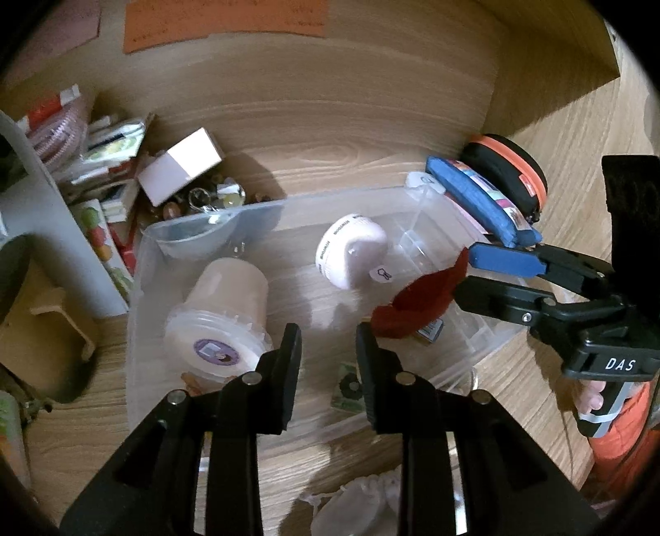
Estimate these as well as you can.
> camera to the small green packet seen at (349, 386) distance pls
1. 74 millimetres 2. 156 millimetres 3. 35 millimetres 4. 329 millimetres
2. 156 millimetres
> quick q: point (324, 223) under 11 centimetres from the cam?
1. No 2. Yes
1. No
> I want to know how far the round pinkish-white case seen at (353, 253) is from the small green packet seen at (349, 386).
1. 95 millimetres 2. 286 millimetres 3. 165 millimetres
1. 95 millimetres
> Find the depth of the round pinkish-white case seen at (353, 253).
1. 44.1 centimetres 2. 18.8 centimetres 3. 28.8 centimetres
2. 18.8 centimetres
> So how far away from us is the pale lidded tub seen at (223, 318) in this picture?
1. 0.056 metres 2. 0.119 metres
2. 0.119 metres
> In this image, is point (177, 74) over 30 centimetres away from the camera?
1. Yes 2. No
2. No
